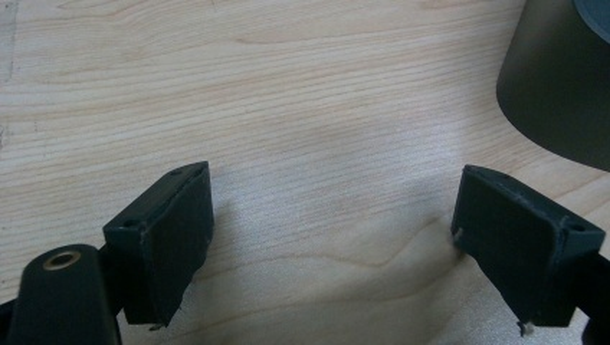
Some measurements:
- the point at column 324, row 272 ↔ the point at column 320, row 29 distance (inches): 5.2
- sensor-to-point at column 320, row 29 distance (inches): 6.9
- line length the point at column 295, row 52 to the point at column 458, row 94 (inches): 3.5
